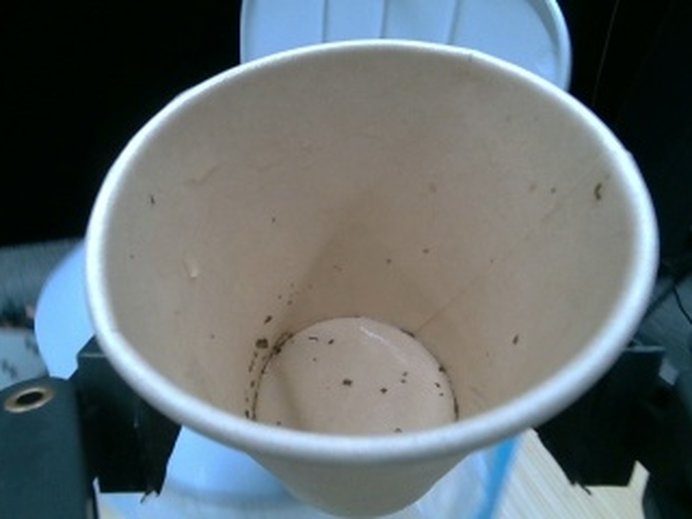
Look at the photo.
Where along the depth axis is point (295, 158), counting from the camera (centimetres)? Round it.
8 centimetres
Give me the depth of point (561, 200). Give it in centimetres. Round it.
6 centimetres
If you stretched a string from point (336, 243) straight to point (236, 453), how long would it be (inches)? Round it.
4 inches
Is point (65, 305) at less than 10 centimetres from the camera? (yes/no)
no
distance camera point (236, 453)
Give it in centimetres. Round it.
15 centimetres
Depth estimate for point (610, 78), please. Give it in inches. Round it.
54 inches
